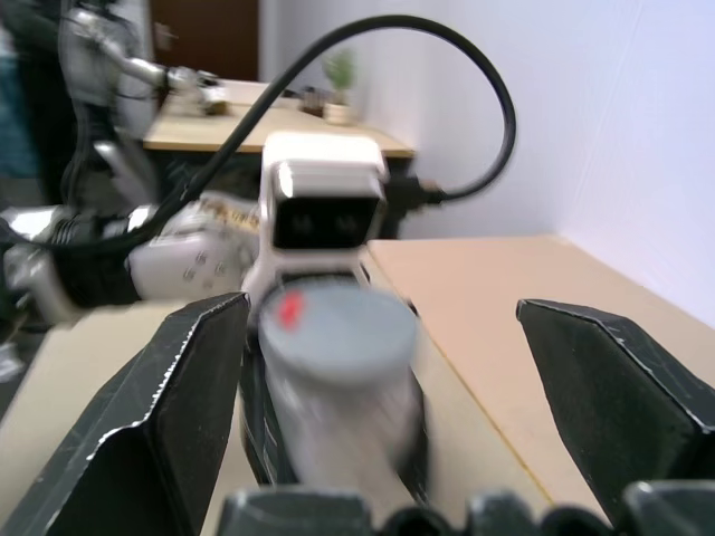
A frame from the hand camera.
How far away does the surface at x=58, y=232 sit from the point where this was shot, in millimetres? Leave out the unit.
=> 251
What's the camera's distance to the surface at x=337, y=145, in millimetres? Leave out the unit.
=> 177
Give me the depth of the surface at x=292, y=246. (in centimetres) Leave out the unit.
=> 17.3
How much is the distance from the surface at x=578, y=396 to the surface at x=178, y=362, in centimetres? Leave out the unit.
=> 6.9
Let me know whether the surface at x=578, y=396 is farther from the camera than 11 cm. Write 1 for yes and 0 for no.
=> 0
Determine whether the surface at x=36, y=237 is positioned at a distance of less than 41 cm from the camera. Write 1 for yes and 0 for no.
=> 1
